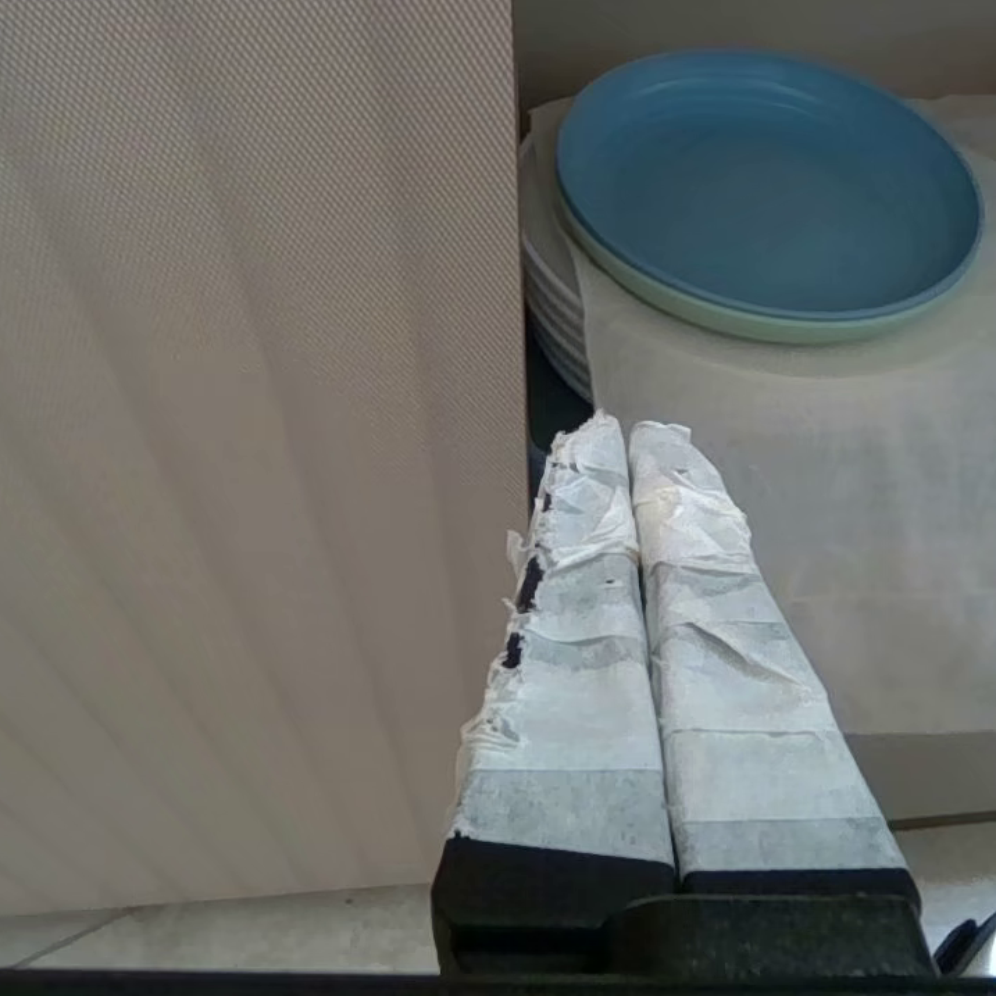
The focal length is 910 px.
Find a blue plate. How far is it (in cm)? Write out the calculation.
Position in the image: (764, 191)
Endpoints: (554, 167), (983, 228)
Size in the image = √((983 − 554)² + (228 − 167)²) = 433 px
Actual size ≈ 19.2 cm
Depth = focal length × actual size / size in the image = 910 × 19.2 / 433 = 40.4 cm
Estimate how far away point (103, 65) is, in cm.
19.8
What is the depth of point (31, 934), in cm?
64.8
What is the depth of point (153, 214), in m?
0.227
